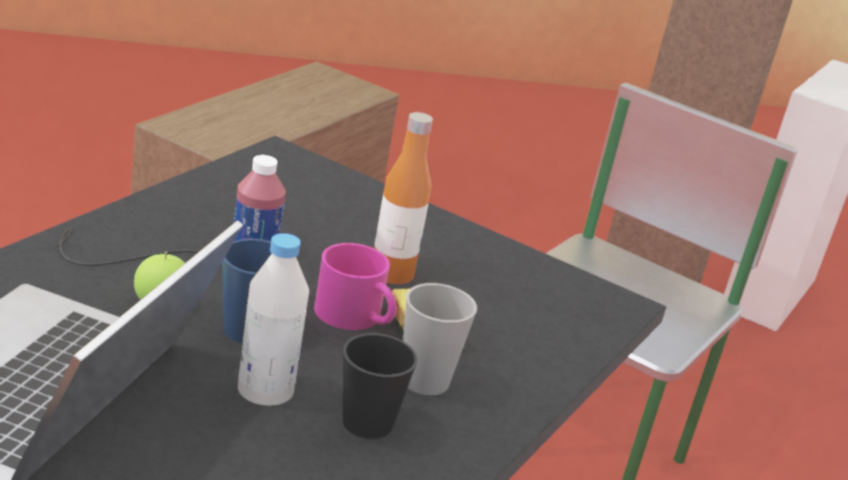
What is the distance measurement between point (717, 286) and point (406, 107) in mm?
1468

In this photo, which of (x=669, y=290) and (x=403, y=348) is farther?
(x=669, y=290)

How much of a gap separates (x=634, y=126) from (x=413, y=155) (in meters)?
1.306

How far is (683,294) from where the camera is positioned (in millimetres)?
2733

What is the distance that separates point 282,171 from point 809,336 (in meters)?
2.265

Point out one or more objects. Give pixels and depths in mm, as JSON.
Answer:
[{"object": "bottle", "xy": [274, 326], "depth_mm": 1290}, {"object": "cup", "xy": [436, 334], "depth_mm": 1358}]

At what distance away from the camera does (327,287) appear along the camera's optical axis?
1.488 metres

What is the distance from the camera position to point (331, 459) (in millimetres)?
1277

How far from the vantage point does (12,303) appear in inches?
55.35

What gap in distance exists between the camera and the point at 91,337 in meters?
1.372

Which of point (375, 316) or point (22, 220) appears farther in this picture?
point (22, 220)

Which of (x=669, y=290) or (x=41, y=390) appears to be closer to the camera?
(x=41, y=390)

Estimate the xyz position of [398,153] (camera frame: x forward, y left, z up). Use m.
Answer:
(4.269, 0.090, 0.306)

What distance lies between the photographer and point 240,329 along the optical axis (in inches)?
56.10

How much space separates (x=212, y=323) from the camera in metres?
1.463

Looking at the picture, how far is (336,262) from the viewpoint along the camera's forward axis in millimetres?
1541

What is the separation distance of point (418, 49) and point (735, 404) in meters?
2.320

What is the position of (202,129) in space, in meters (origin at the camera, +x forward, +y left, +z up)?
(3.072, 0.564, 0.281)
